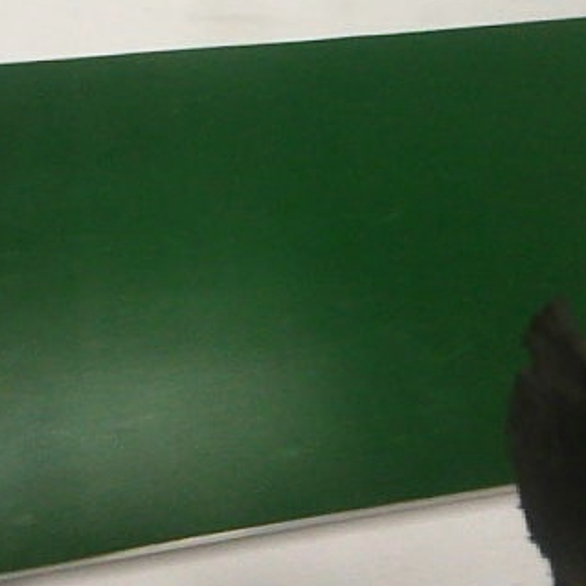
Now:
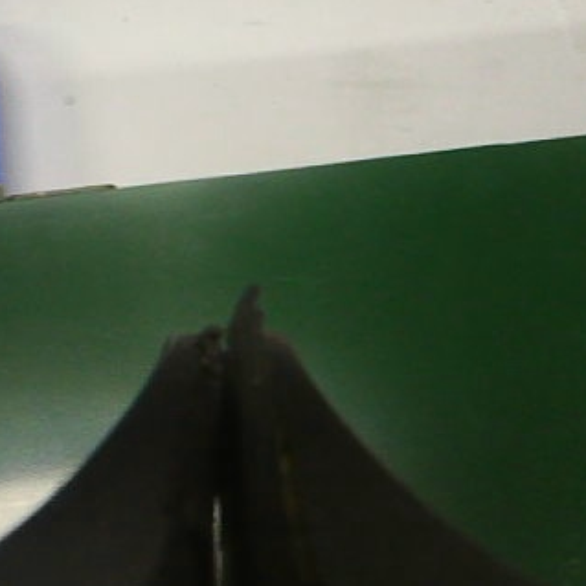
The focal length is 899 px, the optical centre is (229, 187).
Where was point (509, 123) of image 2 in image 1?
hidden
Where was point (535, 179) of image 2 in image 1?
[346, 73]
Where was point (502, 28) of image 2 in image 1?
out of view
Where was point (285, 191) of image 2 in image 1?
[104, 76]
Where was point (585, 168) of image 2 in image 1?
[395, 65]
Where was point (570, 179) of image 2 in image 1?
[380, 74]
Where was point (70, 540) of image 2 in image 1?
on the gripper
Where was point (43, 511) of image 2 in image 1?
on the gripper
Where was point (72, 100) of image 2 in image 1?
out of view
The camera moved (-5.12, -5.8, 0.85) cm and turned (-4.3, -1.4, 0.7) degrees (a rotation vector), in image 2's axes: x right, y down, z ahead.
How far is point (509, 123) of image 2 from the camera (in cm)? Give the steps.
In image 1: hidden, so can't triangulate
Estimated depth ≈ 36.4 cm
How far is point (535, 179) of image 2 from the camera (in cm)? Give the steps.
In image 1: (346, 73)
Lens distortion: small
With the camera's turn undone = (346, 73) rotated by (4.3, 1.4, -0.7) degrees = (368, 2)
Disparity in y = 2 − 179 = -177 px
Pixels from centre = 2 − 187 = -185 px
Depth = (focal length × move down − pixels from centre × move ahead) / disparity = (899 × (-5.8) − (-185) × 0.85) / (-177) = (-5214.2 − (-157.25)) / (-177) = -5056.95 / (-177) = 28.6 cm
